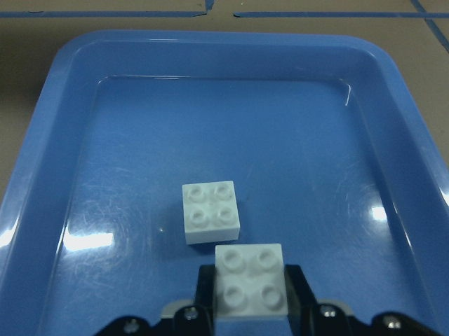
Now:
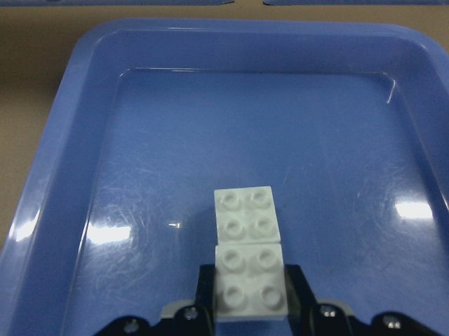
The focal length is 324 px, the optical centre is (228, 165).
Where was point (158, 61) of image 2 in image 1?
[134, 69]
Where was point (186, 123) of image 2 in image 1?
[160, 126]
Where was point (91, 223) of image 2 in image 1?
[71, 217]
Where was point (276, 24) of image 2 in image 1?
[241, 36]
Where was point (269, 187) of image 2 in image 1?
[231, 182]
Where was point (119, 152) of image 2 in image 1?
[97, 152]
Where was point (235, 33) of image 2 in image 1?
[204, 44]
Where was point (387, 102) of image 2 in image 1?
[344, 105]
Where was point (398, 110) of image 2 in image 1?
[352, 113]
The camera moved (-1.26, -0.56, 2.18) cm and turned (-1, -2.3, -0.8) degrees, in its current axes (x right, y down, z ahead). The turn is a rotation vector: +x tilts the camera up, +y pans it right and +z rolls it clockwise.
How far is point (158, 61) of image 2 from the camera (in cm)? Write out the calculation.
In image 1: (134, 69)
Lens distortion: small
Corrected for the turn = (134, 69) rotated by (1, 2.3, 0.8) degrees = (149, 63)
Disparity in x = 149 - 158 = -9 px, too small to triangulate
Estimated depth ≈ 25.2 cm
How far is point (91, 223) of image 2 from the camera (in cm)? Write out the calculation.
In image 1: (71, 217)
Lens distortion: small
Corrected for the turn = (71, 217) rotated by (1, 2.3, 0.8) degrees = (86, 208)
Disparity in y = 208 - 223 = -15 px
Pixels from centre = 208 - 165 = 43 px
Depth = (focal length · move down - pixels from centre · move ahead) / disparity = (324 · (-0.56) - 43 · 2.18) / (-15) = (-181.44 - 93.74) / (-15) = -275.18 / (-15) = 18.3 cm
